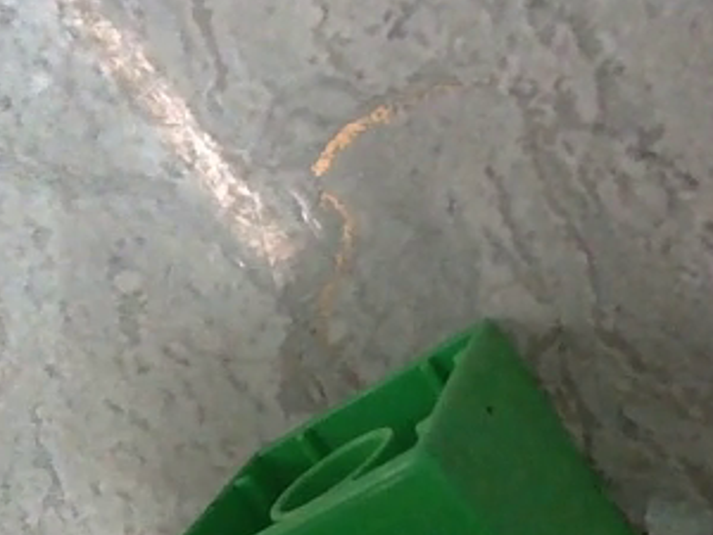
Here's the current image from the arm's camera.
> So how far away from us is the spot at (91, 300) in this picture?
10.5 centimeters
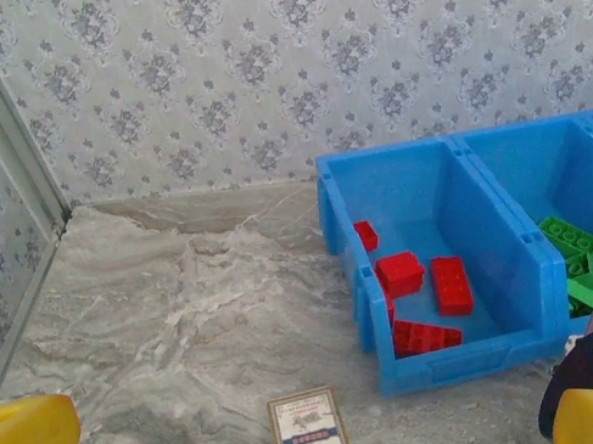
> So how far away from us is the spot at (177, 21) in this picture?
54.7 centimeters
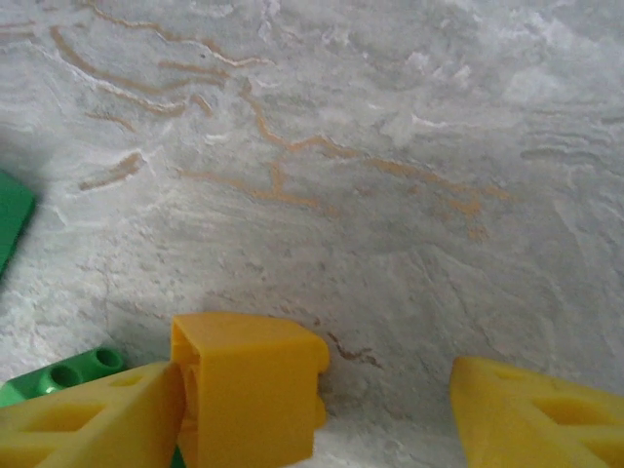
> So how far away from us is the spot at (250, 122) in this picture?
10.7 centimeters
